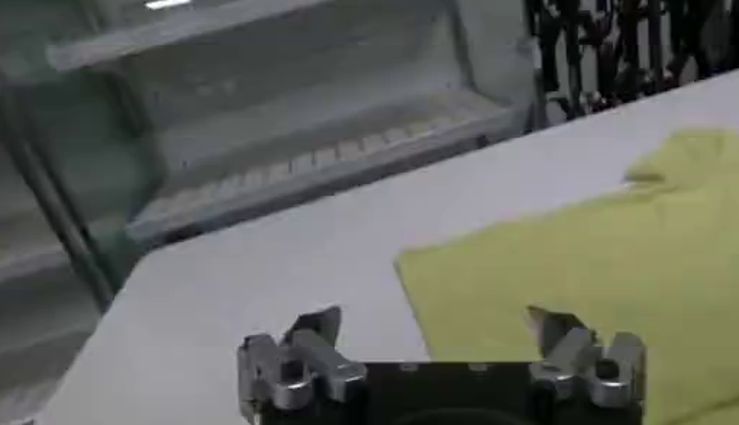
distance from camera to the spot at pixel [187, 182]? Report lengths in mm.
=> 1262
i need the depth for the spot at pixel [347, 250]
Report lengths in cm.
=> 55.8
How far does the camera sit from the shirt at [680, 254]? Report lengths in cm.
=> 38.0
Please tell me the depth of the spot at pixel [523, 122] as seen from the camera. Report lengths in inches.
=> 41.8
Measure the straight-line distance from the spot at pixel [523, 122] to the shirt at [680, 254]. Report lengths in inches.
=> 28.7
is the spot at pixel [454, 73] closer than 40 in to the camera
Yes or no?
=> no
